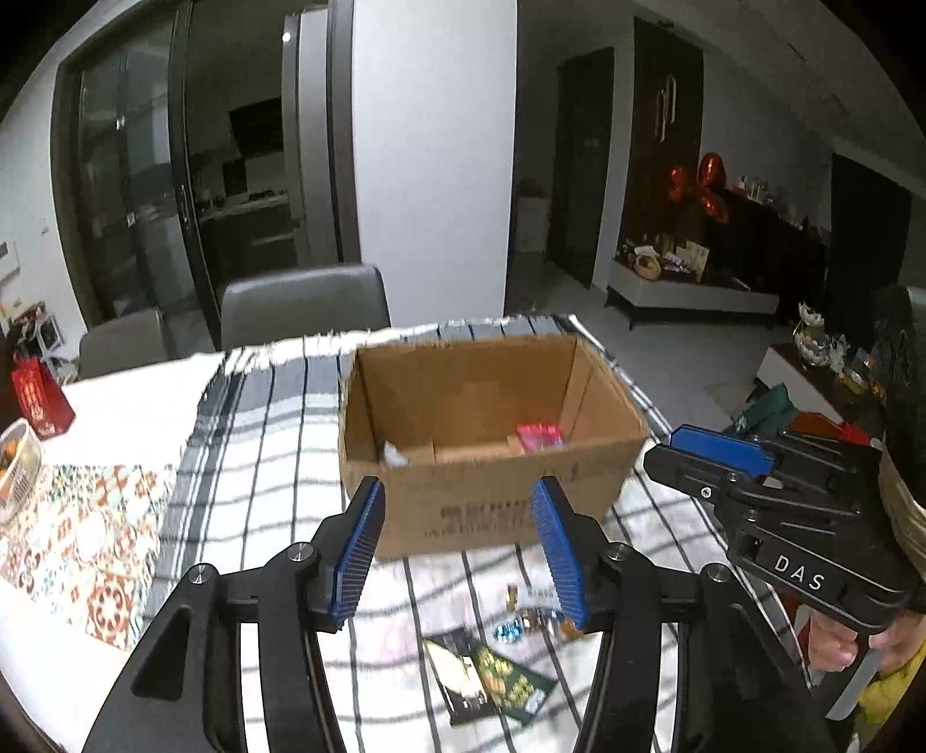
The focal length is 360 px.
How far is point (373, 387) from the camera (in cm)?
35.4
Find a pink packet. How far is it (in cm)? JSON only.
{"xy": [538, 437], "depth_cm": 40.6}
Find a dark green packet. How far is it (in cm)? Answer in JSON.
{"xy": [485, 678], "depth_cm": 21.8}
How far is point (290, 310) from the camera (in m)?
0.65
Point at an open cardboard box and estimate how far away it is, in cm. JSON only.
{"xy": [492, 515], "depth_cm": 27.7}
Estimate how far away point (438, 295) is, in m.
1.45
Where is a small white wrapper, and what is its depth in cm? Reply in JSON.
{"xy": [393, 454], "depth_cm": 38.4}
